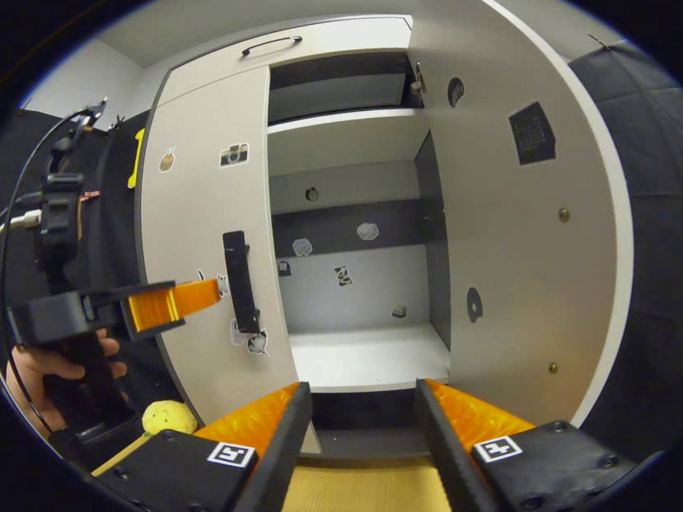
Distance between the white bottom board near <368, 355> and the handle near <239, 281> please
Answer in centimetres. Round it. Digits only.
29
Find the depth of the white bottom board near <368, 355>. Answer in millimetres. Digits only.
455
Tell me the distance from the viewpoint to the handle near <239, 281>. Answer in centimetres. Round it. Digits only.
29
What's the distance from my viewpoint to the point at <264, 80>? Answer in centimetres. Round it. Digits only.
30
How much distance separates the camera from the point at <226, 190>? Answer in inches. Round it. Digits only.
13
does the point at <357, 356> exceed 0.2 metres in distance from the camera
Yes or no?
yes
